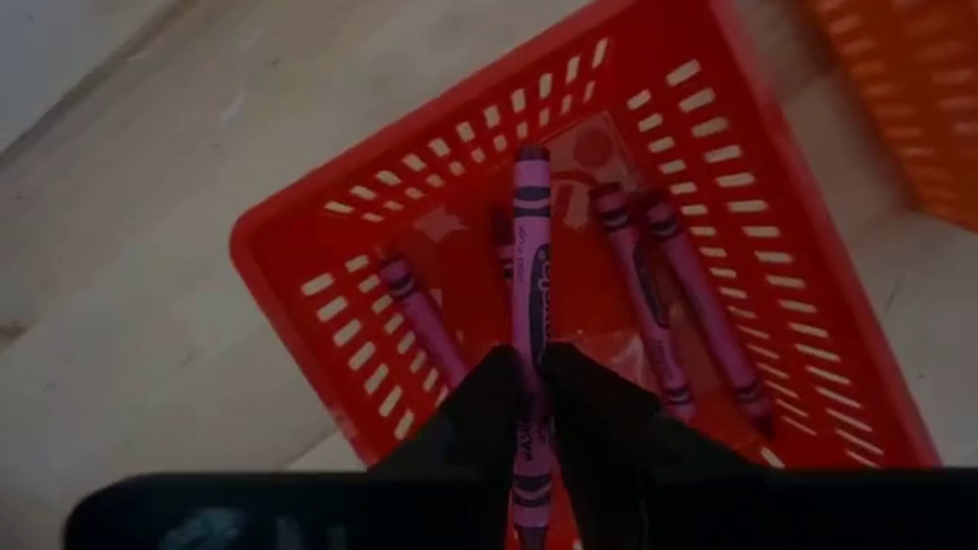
To bring the fingertips to the pink-purple crayon near [529, 245], the gripper must move 0.003 metres left, 0.028 metres up and 0.003 metres back.
The distance from the fingertips to the red tray near [352, 229] is 0.066 metres.
